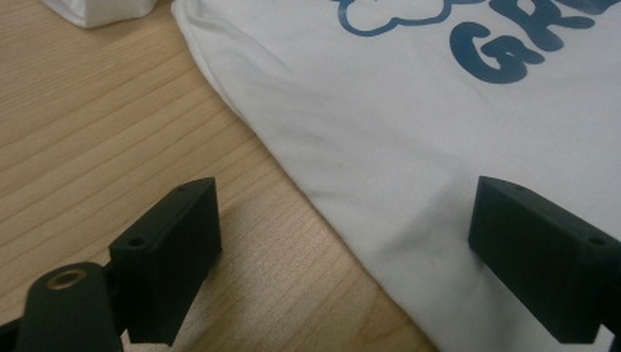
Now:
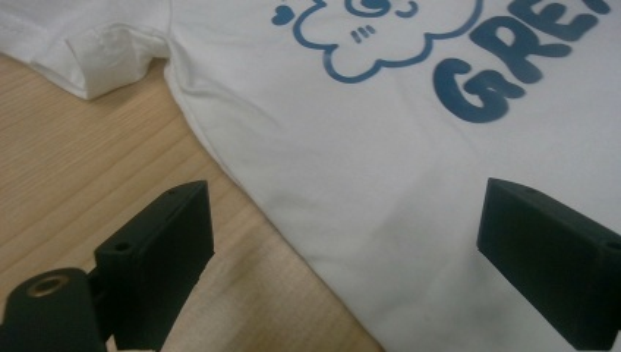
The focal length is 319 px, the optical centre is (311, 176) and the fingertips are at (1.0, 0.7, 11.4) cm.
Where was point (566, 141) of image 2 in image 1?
[585, 107]
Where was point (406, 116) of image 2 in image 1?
[420, 71]
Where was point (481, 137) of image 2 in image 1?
[497, 96]
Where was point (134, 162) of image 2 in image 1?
[126, 93]
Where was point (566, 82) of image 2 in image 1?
[587, 53]
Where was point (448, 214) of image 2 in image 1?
[460, 166]
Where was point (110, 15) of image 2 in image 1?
out of view
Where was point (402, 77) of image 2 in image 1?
[417, 34]
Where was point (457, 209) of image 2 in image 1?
[469, 161]
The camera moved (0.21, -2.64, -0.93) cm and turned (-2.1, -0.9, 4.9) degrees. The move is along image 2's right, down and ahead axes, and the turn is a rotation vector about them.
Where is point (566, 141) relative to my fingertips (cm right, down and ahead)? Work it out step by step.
Same point in image 1: (585, 107)
Lens distortion: small
With the camera's turn undone = (585, 107) rotated by (2.1, 0.9, -4.9) degrees = (589, 70)
Shift in y = 70 − 141 = -71 px
Pixels from centre = 70 − 176 = -106 px
Depth = (focal length × move down − pixels from centre × move ahead) ÷ shift = (319 × (-2.64) − (-106) × (-0.93)) ÷ (-71) = (-842.16 − 98.58) ÷ (-71) = -940.74 ÷ (-71) = 13.2 cm
Right of the camera ≈ 10.7 cm
Down from the camera ≈ -1.5 cm
From the fingertips = (right, down, depth) − fingertips = (10.7, -1.5, 13.2) − (1.0, 0.7, 11.4) = (9.7, -2.2, 1.8) cm
If I closed now, would that point be between the fingertips? no
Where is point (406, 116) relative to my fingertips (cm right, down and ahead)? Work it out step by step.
Same point in image 1: (420, 71)
Lens distortion: small
With the camera's turn undone = (420, 71) rotated by (2.1, 0.9, -4.9) degrees = (417, 48)
Shift in y = 48 − 116 = -68 px
Pixels from centre = 48 − 176 = -128 px
Depth = (focal length × move down − pixels from centre × move ahead) ÷ shift = (319 × (-2.64) − (-128) × (-0.93)) ÷ (-68) = (-842.16 − 119.04) ÷ (-68) = -961.2 ÷ (-68) = 14.1 cm
Right of the camera = (x − centre x) × depth ÷ focal length = (406 − 311) × 14.1 ÷ 319 = 4.2 cm
Down from the camera = (y − centre y) × depth ÷ focal length = (116 − 176) × 14.1 ÷ 319 = -2.7 cm
From the fingertips = (right, down, depth) − fingertips = (4.2, -2.7, 14.1) − (1.0, 0.7, 11.4) = (3.2, -3.4, 2.7) cm
If I closed now, would that point be between the fingertips? no
